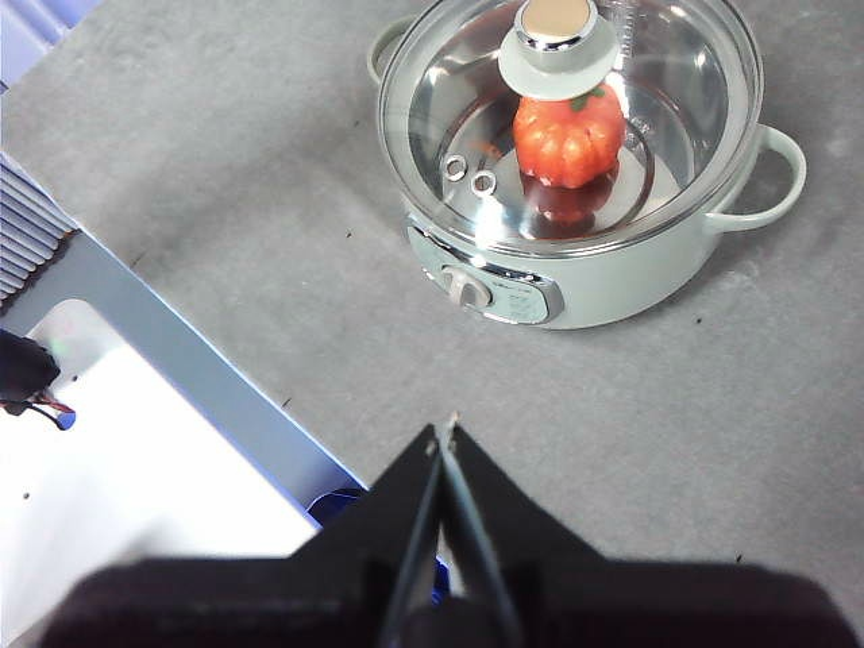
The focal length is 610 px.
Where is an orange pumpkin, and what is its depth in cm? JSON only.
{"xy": [569, 135], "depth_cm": 41.5}
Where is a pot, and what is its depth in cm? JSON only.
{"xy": [596, 277], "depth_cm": 37.1}
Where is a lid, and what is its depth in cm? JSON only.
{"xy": [466, 95], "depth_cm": 48.3}
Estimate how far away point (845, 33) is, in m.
0.520
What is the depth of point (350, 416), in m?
0.483
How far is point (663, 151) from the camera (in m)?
0.481
